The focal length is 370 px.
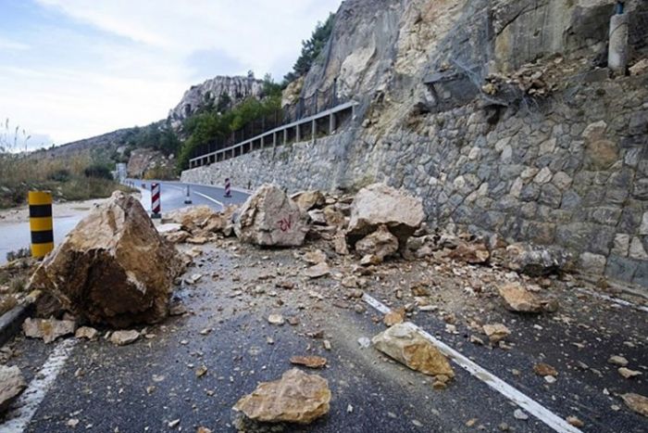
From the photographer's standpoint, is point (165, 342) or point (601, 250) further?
point (601, 250)

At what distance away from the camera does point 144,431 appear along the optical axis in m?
1.92

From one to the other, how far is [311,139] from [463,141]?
34.9 ft

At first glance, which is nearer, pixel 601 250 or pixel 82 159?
pixel 601 250

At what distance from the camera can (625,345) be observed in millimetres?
2990

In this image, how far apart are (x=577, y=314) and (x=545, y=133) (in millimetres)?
2938

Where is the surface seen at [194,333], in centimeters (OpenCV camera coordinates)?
(-108, 98, 306)

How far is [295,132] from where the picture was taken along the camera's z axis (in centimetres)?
1967

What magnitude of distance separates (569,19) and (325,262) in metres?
5.22

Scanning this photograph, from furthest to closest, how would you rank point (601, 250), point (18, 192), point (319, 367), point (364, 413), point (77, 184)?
point (77, 184) > point (18, 192) > point (601, 250) > point (319, 367) > point (364, 413)

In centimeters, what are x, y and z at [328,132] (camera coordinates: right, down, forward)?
(18, -371, 1612)

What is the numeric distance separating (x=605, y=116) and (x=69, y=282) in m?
6.14

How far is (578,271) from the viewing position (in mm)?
4551

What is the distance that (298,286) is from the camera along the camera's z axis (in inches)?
167

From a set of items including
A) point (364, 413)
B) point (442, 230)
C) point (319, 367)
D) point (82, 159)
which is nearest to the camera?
point (364, 413)

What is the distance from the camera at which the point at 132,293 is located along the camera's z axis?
301cm

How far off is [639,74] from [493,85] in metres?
2.01

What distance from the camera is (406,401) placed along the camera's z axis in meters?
2.22

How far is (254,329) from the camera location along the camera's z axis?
10.3 ft

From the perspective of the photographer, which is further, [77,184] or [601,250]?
[77,184]

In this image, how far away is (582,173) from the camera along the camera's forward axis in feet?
15.7

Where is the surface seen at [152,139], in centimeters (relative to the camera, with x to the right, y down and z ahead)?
(-3108, -1391, 6631)

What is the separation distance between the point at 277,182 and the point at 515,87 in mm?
15201
